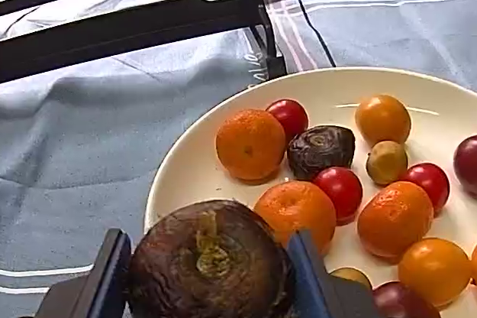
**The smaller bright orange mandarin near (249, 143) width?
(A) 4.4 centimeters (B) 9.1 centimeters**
A

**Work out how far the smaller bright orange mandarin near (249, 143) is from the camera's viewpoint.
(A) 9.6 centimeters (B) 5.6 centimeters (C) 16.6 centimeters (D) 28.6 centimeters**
D

